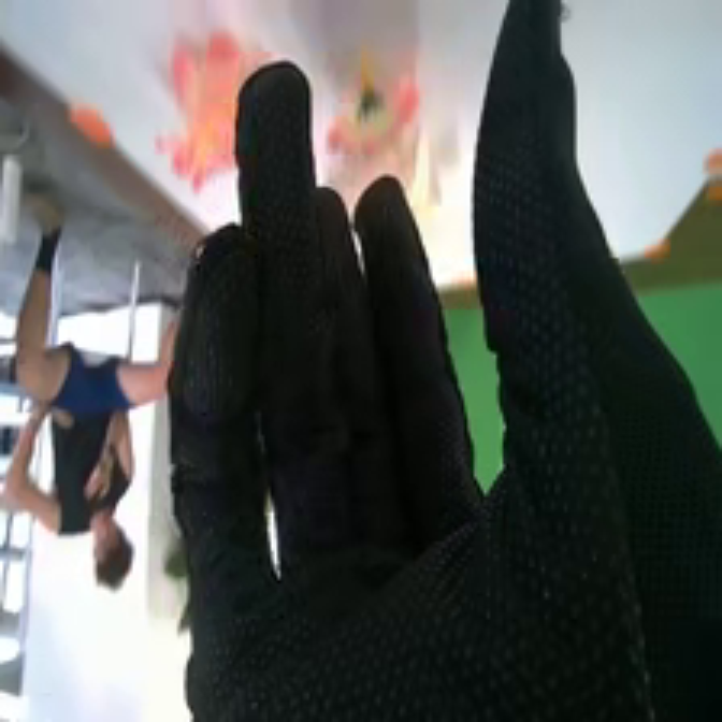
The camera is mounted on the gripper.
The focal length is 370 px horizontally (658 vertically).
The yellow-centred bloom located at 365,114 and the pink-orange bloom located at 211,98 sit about 2.7 inches from each other.
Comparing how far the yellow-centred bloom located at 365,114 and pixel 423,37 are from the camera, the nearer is pixel 423,37.
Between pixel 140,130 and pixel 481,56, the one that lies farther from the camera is pixel 140,130.
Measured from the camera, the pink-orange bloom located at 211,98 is 6.2 inches away.
